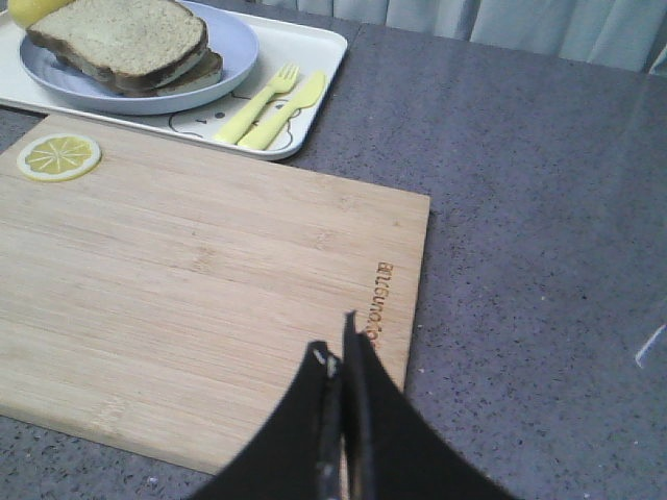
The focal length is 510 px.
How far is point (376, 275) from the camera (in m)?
0.34
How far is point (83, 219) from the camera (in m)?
0.36
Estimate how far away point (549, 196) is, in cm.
45.5
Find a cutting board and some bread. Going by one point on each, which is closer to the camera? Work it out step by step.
Cutting board: at (172, 276), depth ≈ 32.8 cm
Bread: at (136, 46), depth ≈ 46.3 cm
Depths: 32.8 < 46.3
Answer: cutting board
